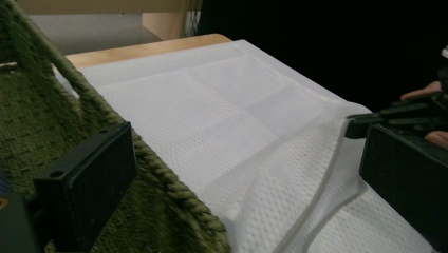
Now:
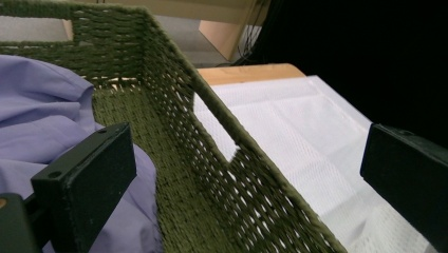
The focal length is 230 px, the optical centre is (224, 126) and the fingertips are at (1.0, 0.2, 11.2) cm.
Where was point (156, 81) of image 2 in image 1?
[28, 60]
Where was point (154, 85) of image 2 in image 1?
[30, 66]
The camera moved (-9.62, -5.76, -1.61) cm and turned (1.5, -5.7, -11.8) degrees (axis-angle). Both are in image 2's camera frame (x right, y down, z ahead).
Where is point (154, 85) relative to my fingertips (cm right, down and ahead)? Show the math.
In image 1: (30, 66)
Lens distortion: small
Corrected for the turn = (30, 66) rotated by (-1.5, 5.7, 11.8) degrees = (81, 43)
Parallax in x = 81 - 154 = -73 px
Pixels from centre = 81 - 224 = -143 px
Depth = (focal length * move right - pixels from centre * move ahead) / parallax = (230 * (-9.62) - (-143) * (-1.61)) / (-73) = (-2212.6 - 230.23) / (-73) = -2442.83 / (-73) = 33.5 cm
Right of the camera = (x - centre x) * depth / focal length = (154 - 224) * 33.5 / 230 = -10.2 cm
Down from the camera = (y - centre y) * depth / focal length = (85 - 126) * 33.5 / 230 = -6.0 cm
From the fingertips = (right, down, depth) - fingertips = (-10.2, -6.0, 33.5) - (1.0, 0.2, 11.2) = (-11.2, -6.2, 22.3) cm
Is that point where the fingertips would close? no
